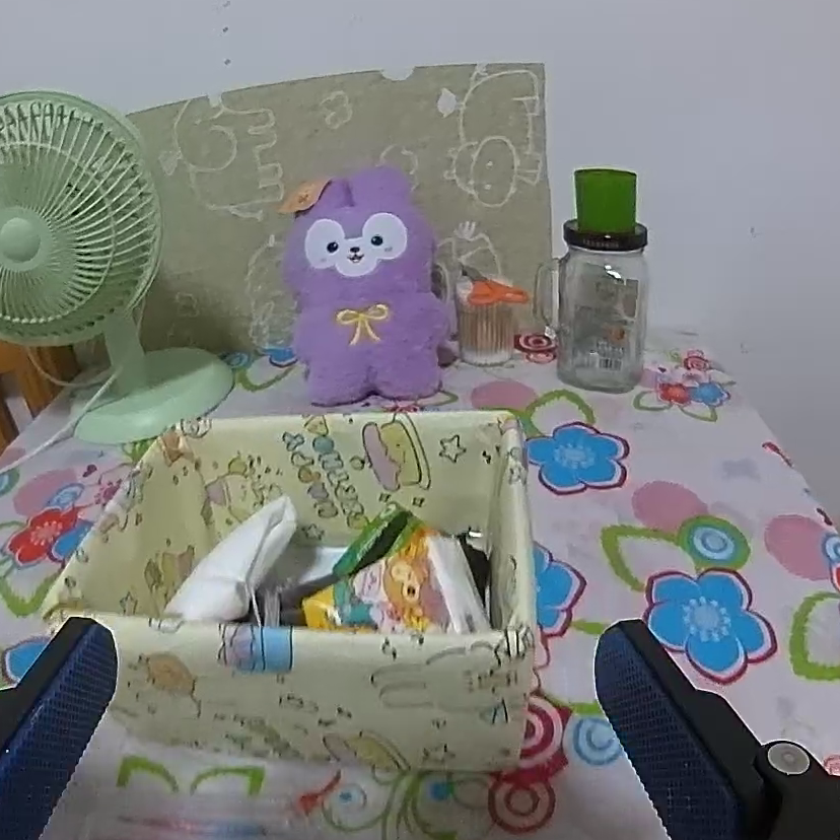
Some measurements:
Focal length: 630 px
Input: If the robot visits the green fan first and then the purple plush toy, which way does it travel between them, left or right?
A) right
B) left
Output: A) right
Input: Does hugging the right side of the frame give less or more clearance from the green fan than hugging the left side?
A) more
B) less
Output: A) more
